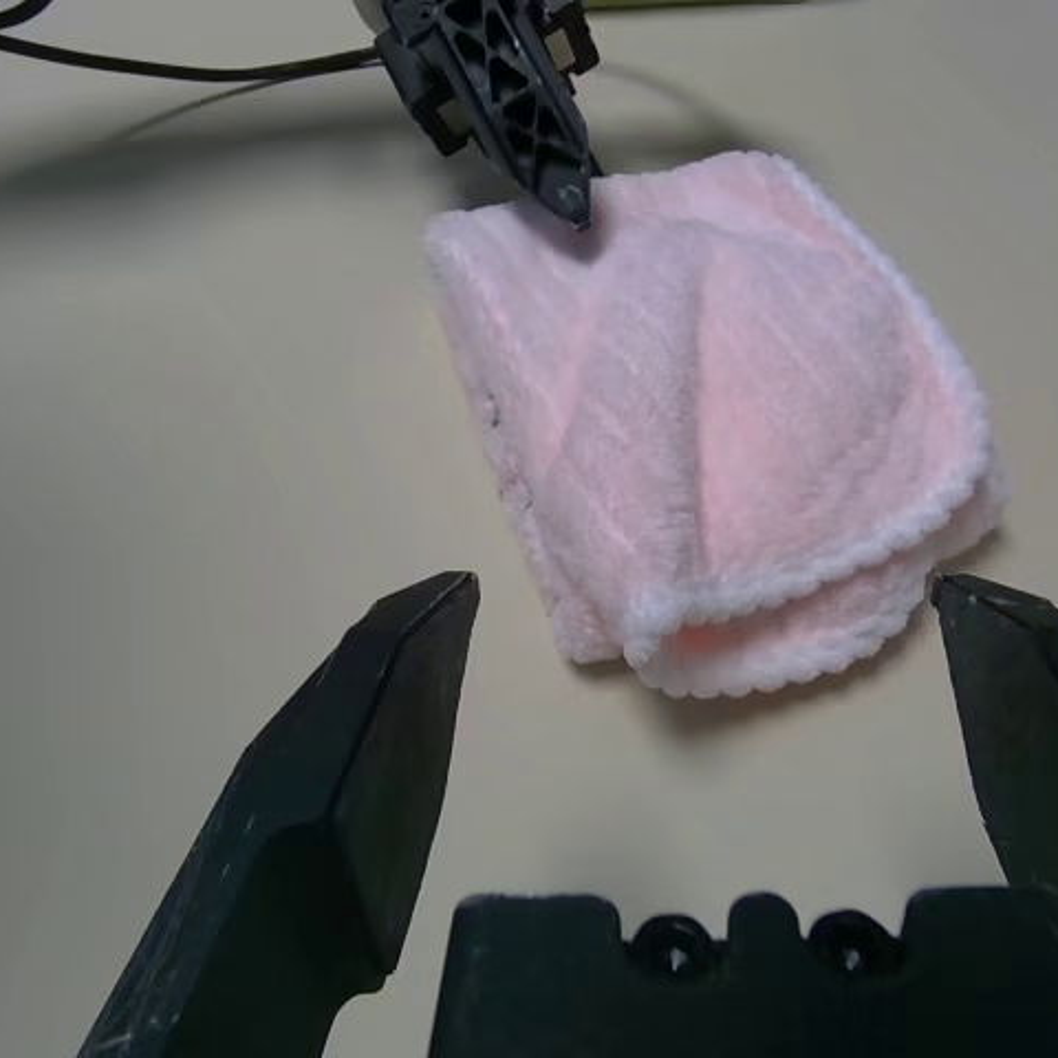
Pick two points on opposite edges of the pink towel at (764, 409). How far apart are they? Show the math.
Real size ≈ 13.9 cm
Opposite edges: (498, 482), (960, 356)
Size in pixels = √((960 − 498)² + (482 − 356)²) = 479 px
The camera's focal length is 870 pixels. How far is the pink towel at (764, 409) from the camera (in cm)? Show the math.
Distance from the camera = focal length × real size / size in pixels = 870 × 13.9 / 479 = 25.2 cm
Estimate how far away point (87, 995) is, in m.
0.157
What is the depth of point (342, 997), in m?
0.085
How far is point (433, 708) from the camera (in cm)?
10.5
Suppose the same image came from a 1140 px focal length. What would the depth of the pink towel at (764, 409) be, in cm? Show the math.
Distance from the camera = focal length × real size / size in pixels = 1140 × 13.9 / 479 = 33.1 cm
